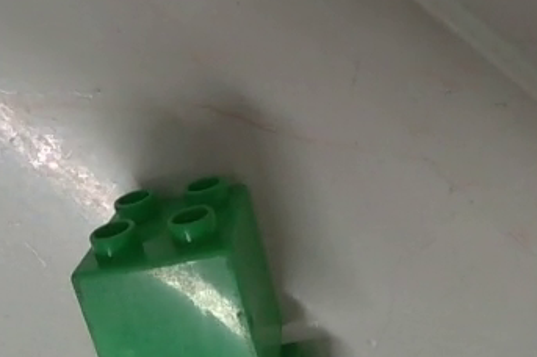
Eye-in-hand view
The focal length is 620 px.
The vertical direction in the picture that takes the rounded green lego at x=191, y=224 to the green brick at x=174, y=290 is down.
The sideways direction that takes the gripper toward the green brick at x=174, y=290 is left.
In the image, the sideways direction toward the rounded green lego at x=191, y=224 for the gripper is left.
